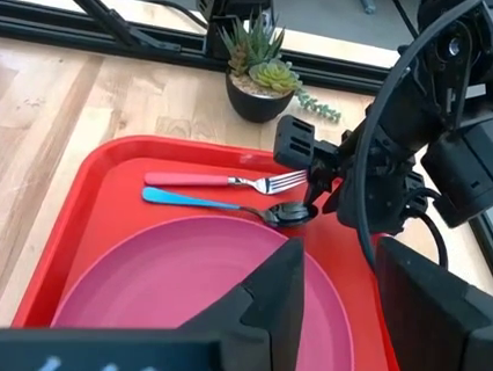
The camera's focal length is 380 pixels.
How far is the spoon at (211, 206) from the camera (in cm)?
42.7
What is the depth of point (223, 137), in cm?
51.4
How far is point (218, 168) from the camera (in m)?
0.48
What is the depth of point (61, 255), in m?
0.34
